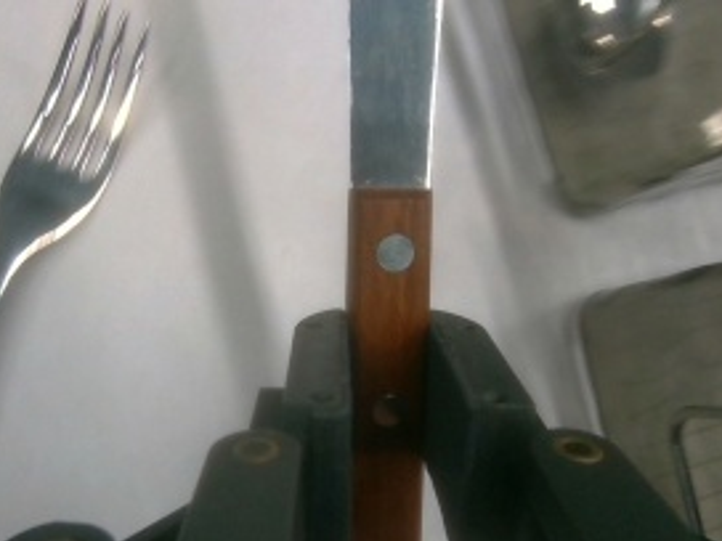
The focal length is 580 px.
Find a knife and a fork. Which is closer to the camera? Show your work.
Knife: pixel (394, 25), depth ~ 8.4 cm
Fork: pixel (59, 173), depth ~ 15.5 cm
Comparison: 8.4 < 15.5
Closer: knife
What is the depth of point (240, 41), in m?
0.171
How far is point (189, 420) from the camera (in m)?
0.158
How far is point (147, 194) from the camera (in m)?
0.162
